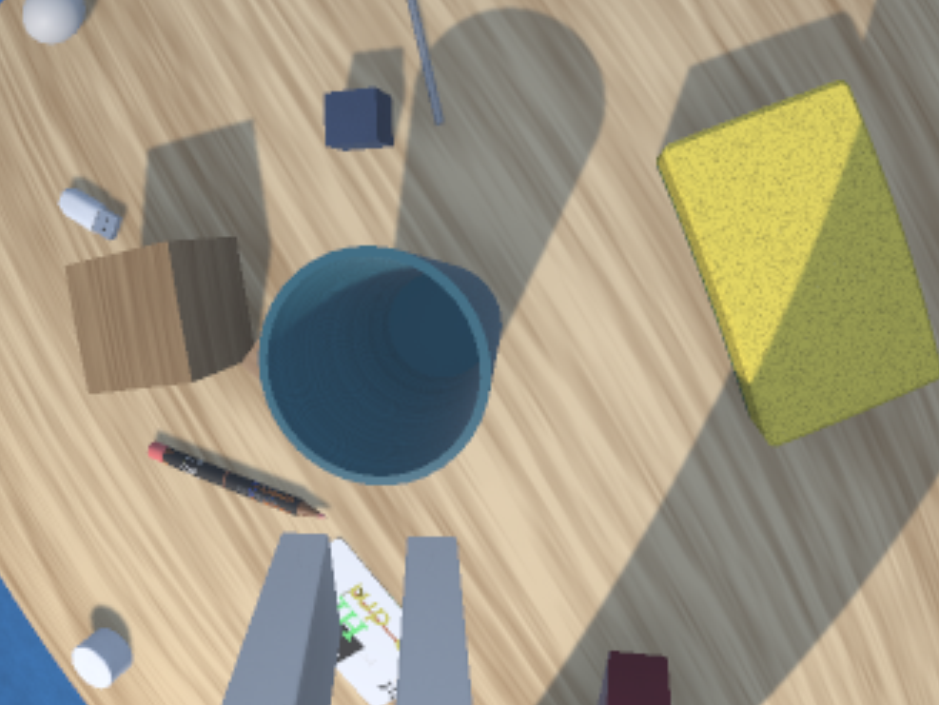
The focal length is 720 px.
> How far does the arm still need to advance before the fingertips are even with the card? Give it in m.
0.164 m
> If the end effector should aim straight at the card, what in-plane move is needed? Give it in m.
left: 0.027 m, then down: 0.199 m
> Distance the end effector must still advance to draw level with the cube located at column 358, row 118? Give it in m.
0.210 m
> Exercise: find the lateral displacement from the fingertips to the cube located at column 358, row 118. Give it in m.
left: 0.024 m
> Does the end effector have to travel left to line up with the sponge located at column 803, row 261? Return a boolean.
false
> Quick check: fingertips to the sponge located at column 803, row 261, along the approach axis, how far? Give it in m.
0.145 m
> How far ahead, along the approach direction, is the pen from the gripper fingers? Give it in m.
0.191 m
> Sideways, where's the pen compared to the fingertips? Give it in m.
left: 0.089 m
